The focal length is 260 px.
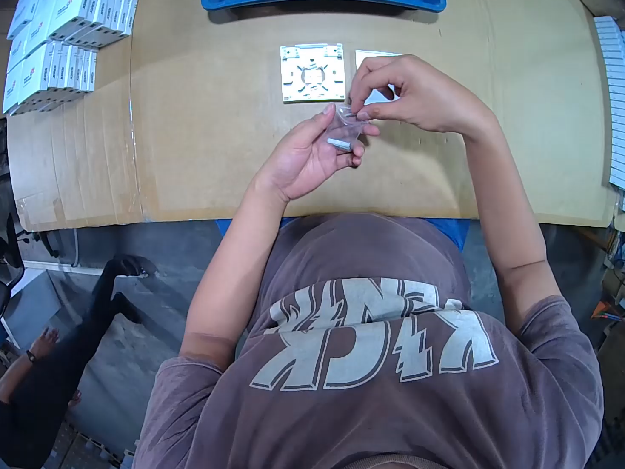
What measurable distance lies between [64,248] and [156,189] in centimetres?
172.7

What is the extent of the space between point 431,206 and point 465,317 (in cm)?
21.1

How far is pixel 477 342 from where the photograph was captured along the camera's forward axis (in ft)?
0.665

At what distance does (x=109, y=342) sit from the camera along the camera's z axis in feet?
5.332

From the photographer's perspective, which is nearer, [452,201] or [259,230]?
[259,230]

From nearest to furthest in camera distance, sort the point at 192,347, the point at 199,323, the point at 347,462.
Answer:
the point at 347,462, the point at 192,347, the point at 199,323

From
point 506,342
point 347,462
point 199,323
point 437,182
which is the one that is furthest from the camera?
point 437,182

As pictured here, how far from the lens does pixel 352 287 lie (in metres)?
0.272

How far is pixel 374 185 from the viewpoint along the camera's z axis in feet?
1.253

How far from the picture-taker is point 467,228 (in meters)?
0.469

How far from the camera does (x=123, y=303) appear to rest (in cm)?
123.0

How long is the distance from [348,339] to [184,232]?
49.60 inches

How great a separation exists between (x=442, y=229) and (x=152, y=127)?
52.0 cm

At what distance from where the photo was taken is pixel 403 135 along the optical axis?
0.354 m

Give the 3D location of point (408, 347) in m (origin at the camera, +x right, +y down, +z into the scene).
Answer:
(0.091, 0.105, 0.217)

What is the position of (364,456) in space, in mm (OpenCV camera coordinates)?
(40, 158, 136)

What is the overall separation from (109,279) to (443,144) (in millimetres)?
1501

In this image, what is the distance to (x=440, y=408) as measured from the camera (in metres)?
0.158

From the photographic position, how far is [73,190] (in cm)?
38.2

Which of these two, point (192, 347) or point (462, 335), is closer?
point (462, 335)

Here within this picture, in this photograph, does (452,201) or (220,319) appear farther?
(452,201)

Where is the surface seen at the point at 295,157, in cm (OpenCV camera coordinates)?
(-2.0, -9.4, 31.1)

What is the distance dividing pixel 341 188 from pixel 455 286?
21.5 cm
